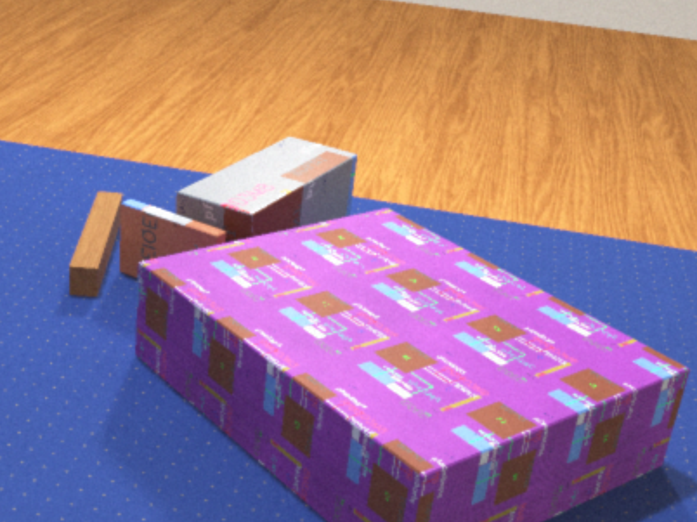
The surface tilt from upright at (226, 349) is 0 deg.
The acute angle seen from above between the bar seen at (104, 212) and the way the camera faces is 6 deg.
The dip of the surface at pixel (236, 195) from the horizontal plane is 0 deg.
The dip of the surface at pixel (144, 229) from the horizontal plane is 90 deg.
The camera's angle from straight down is 66 deg.
